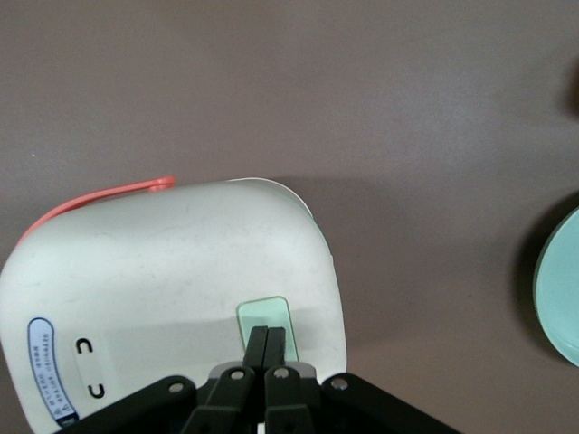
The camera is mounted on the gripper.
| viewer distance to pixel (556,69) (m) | 0.32 |
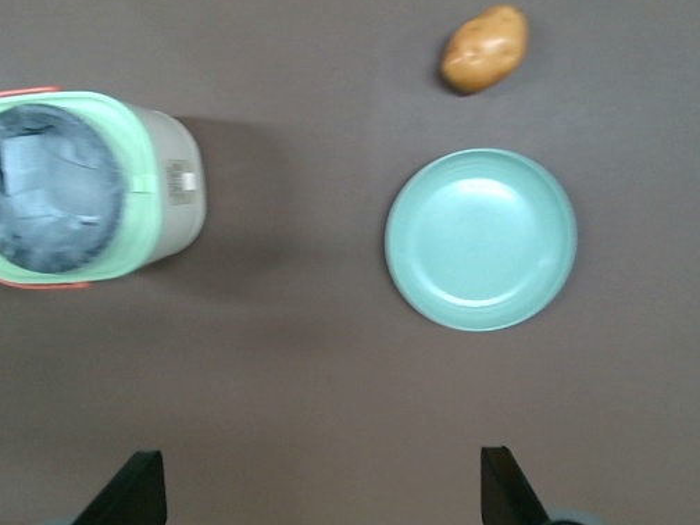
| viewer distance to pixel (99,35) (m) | 0.60 |
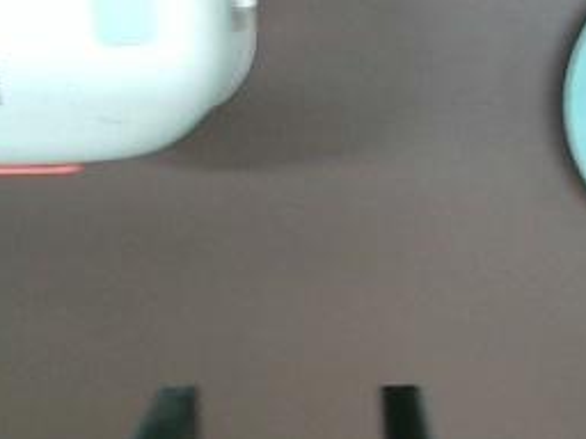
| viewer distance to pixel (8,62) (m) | 0.42 |
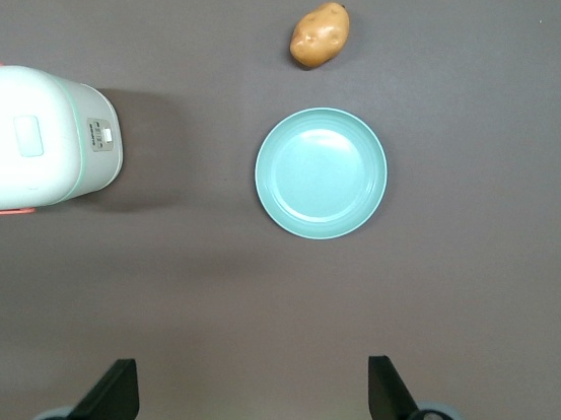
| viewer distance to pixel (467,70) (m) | 0.58 |
